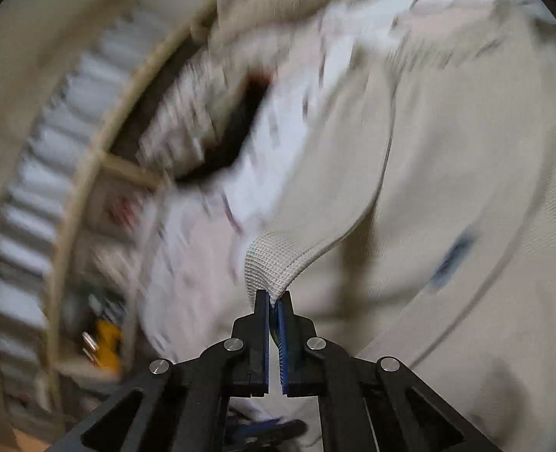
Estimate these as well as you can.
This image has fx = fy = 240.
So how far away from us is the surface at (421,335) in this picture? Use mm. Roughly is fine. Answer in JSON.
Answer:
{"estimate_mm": 142}
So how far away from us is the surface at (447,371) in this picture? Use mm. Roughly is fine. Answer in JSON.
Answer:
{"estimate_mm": 114}
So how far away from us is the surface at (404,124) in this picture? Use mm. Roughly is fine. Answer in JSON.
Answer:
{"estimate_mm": 211}
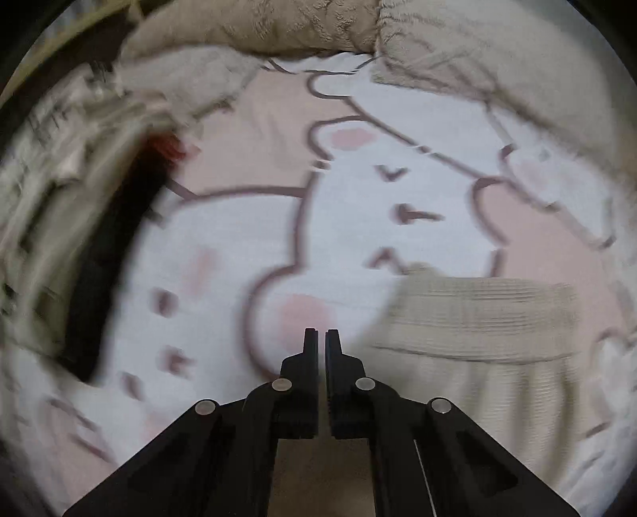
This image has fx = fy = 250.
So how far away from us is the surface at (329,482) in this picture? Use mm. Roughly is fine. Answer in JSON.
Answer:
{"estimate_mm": 136}
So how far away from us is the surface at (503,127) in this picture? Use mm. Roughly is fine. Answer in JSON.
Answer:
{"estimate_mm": 252}
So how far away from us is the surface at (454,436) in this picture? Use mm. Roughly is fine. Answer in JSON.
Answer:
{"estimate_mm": 50}
